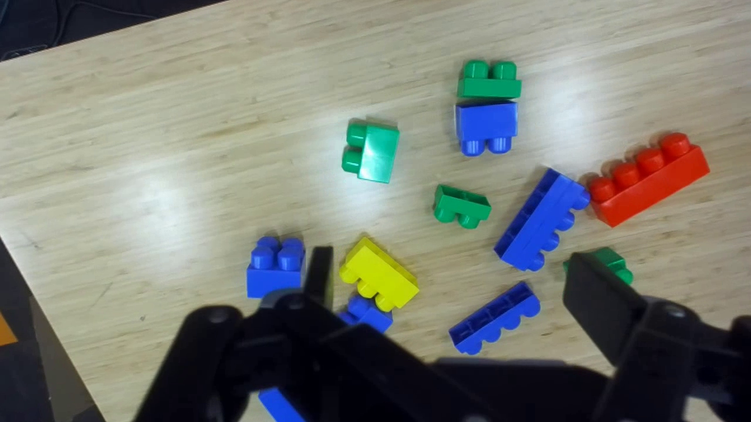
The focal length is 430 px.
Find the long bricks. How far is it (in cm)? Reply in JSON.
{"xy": [543, 225], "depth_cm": 53.0}
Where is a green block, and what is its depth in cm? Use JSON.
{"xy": [463, 207], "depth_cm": 51.4}
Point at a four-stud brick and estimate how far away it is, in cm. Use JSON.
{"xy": [651, 187], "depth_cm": 51.3}
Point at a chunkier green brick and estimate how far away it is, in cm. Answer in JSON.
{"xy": [379, 154], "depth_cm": 49.1}
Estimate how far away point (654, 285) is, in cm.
60.8
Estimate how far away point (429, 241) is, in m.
0.57
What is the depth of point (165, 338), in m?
0.60
